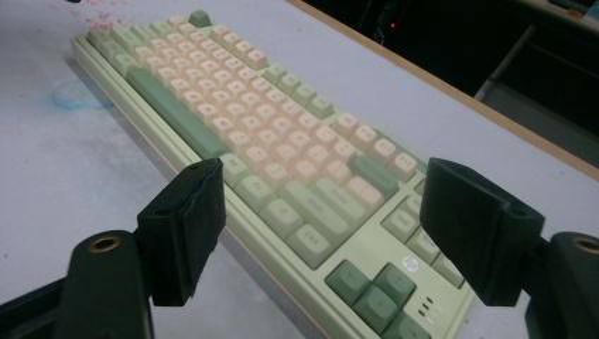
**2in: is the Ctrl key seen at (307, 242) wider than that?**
no

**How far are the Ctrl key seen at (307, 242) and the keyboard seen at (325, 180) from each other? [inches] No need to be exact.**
2

